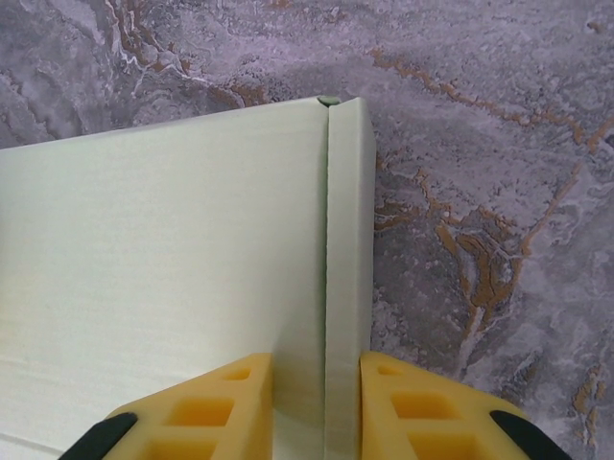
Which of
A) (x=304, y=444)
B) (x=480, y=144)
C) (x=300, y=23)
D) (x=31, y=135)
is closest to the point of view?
(x=304, y=444)

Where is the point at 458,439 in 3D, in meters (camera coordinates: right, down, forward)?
(0.024, 0.033, 0.058)

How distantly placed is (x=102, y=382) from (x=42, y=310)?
0.118ft

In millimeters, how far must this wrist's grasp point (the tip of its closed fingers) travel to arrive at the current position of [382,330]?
37

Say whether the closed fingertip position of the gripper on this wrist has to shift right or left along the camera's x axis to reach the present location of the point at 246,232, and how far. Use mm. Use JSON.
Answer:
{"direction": "left", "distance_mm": 17}

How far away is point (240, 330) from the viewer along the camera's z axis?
0.317 ft

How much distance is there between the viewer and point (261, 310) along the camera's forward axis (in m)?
0.094

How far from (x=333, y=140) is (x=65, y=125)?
0.541ft

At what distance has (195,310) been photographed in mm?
103

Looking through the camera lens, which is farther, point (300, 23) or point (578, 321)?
point (300, 23)

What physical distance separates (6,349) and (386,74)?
0.552ft

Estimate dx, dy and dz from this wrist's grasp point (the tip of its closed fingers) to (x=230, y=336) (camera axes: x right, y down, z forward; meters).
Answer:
(-0.021, -0.008, 0.004)

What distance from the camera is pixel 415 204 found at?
121 millimetres

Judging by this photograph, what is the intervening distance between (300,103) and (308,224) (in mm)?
31

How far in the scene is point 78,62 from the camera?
0.615 feet

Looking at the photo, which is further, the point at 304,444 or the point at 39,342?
the point at 39,342

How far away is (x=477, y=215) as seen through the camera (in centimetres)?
11.4

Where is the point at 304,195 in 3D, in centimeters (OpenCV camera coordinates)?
(-0.1, -0.8, 9.1)

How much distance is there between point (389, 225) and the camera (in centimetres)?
12.4

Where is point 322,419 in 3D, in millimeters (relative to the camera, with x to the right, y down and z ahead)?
(3, 44, 86)

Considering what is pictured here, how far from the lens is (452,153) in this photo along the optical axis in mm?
118

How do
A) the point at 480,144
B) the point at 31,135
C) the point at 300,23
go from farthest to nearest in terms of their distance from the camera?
the point at 31,135
the point at 300,23
the point at 480,144

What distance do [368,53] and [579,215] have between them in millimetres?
84

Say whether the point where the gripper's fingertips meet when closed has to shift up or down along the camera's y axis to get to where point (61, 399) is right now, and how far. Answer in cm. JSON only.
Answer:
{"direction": "down", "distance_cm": 2.1}

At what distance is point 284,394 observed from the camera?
91 millimetres

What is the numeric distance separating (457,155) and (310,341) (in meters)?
0.074

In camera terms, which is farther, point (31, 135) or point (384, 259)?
point (31, 135)
